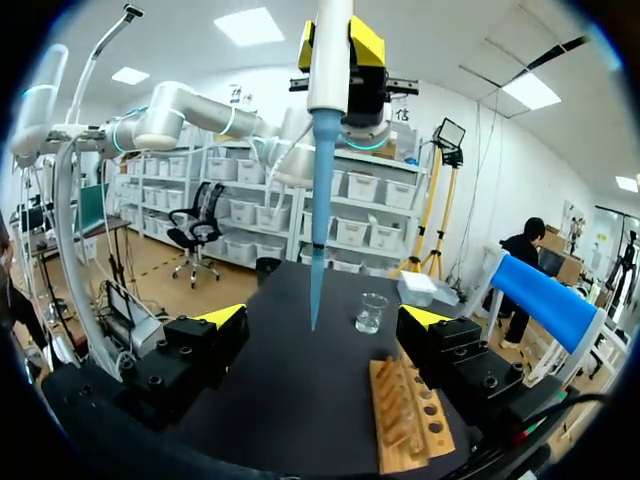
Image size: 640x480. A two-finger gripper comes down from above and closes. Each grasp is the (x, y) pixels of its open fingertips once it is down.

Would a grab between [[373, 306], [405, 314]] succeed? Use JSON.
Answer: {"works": false, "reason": "finger_hits_object"}

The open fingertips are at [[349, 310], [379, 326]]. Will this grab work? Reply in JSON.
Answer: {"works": false, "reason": "slips"}

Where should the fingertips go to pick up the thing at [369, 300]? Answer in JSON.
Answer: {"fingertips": [[354, 306], [387, 315]]}

